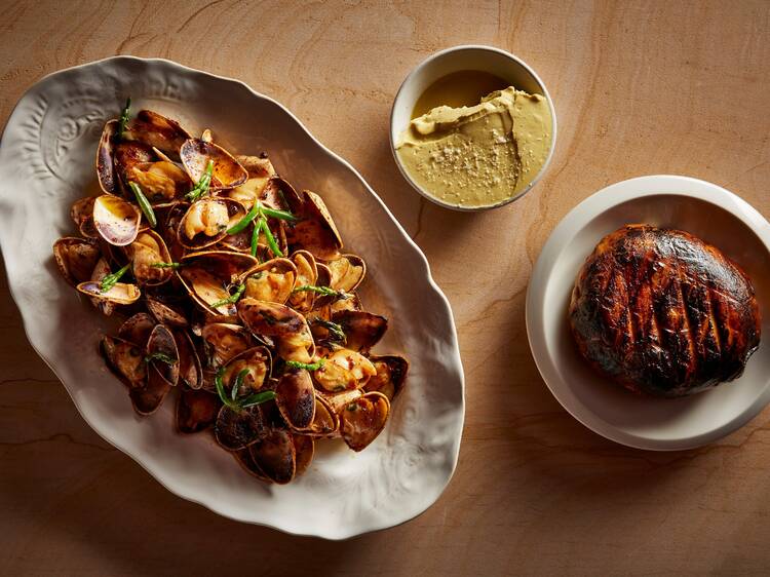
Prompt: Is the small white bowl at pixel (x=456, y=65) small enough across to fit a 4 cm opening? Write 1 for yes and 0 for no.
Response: 0

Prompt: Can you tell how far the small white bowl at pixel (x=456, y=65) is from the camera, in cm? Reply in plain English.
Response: Relative to the camera, the small white bowl at pixel (x=456, y=65) sits at a depth of 57.6 cm.

